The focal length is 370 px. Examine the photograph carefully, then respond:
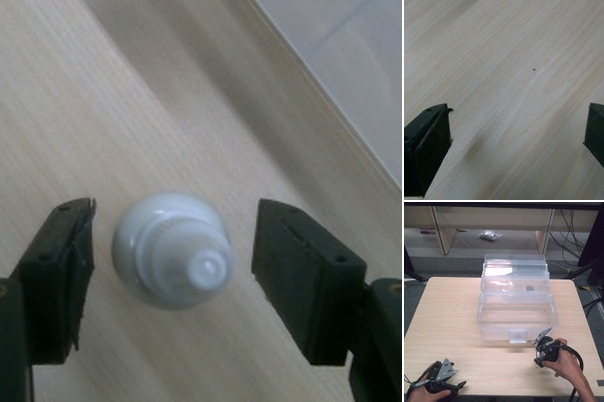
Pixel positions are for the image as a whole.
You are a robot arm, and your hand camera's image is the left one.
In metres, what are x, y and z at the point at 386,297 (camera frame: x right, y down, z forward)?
(0.032, 0.017, 0.071)

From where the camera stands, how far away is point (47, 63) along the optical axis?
13.3 cm

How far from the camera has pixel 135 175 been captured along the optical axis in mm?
140

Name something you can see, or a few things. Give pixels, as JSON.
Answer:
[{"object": "white bottle", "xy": [171, 250]}]

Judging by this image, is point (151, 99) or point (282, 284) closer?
point (282, 284)

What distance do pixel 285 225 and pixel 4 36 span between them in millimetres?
124

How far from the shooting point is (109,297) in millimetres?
135

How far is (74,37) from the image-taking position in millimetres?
136

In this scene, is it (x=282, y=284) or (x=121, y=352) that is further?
(x=121, y=352)

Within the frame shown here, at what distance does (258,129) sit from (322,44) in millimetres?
46

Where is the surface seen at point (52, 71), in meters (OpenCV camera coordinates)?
(-0.057, -0.051, 0.134)

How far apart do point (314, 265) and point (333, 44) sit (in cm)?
11.8

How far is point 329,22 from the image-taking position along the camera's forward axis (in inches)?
6.35

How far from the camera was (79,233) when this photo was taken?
0.267 feet

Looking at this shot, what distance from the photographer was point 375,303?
0.07 m

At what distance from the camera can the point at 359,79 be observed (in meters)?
0.16

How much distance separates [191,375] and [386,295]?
9.4 cm

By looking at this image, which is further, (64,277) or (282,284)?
(282,284)
